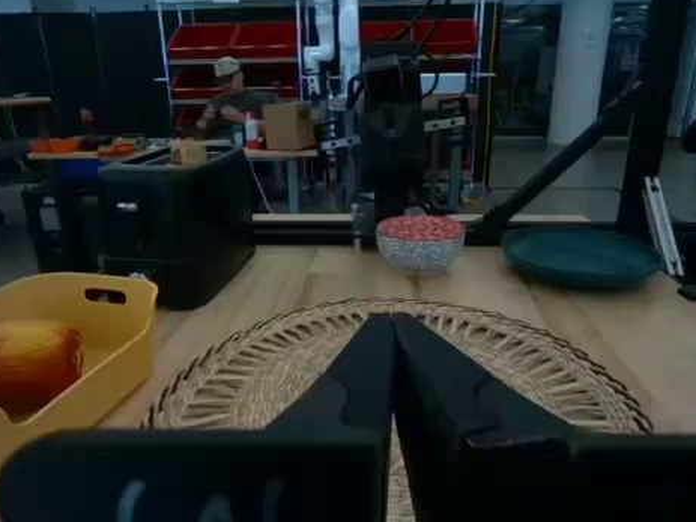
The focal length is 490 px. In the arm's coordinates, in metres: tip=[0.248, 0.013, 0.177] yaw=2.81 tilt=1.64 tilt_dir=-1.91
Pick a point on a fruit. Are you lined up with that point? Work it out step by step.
Fruit: pixel (17, 357)
Going straight down, the gripper lands: below the image
Error right in the image ≈ -0.265 m
Error up in the image ≈ 0.228 m
Image right, in the arm's axes = (cos(yaw), sin(yaw)) = (cos(2.81), sin(2.81)) = (-0.946, 0.326)
Image up, in the arm's axes = (-sin(yaw), cos(yaw)) = (-0.326, -0.946)
Move = error right * image right + error up * image up = -0.265 * (-0.946, 0.326) + 0.228 * (-0.326, -0.946) = (0.176, -0.302) m
Goal = tip + move = (0.248, 0.013) + (0.176, -0.302) = (0.424, -0.289) m
Distance to move = sqrt(0.176^2 + (-0.302)^2) = 0.350 m
Lined up (within 0.02 m)? 0.350 >= 0.02, so no
